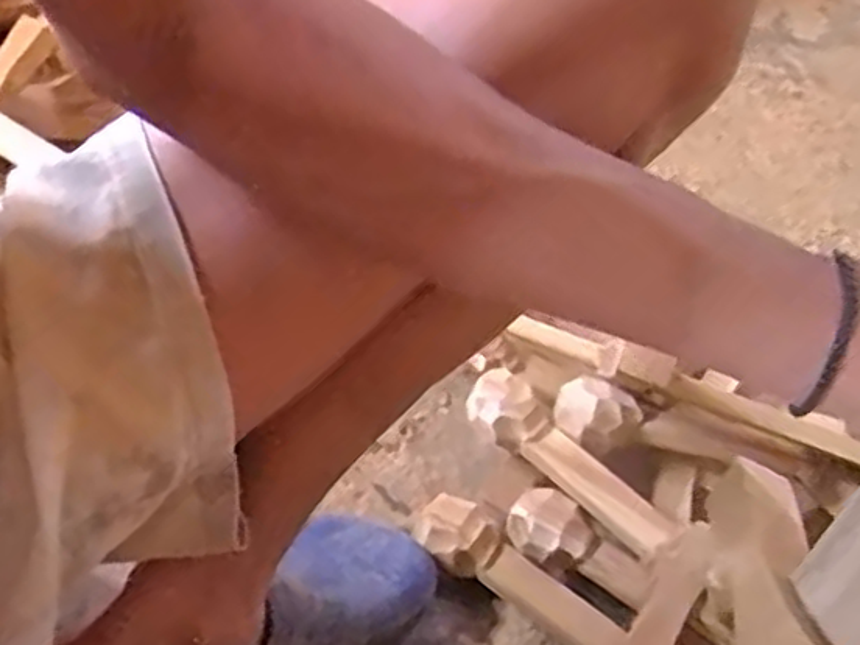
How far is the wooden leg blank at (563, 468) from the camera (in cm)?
68.0
